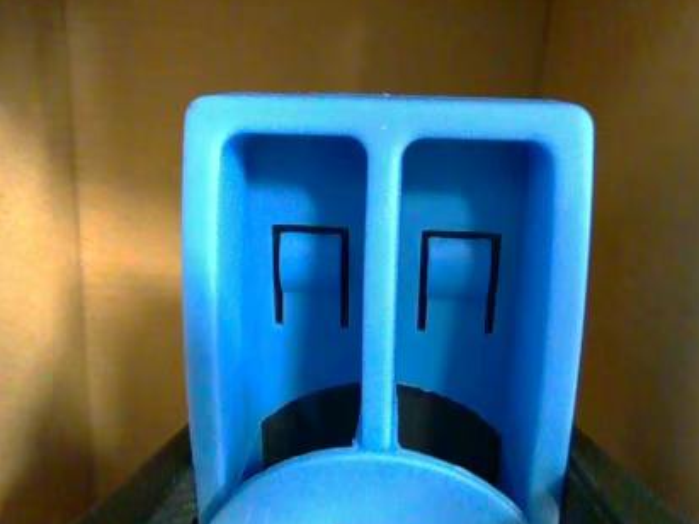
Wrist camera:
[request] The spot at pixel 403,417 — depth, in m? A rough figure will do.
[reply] 0.08m
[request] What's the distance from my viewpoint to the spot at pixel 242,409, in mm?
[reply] 79mm
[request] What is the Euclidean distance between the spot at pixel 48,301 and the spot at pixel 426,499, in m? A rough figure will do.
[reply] 0.12m
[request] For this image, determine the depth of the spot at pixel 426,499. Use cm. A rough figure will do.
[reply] 7cm
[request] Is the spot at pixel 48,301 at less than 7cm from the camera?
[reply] no
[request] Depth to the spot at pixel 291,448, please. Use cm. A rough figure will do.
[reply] 8cm
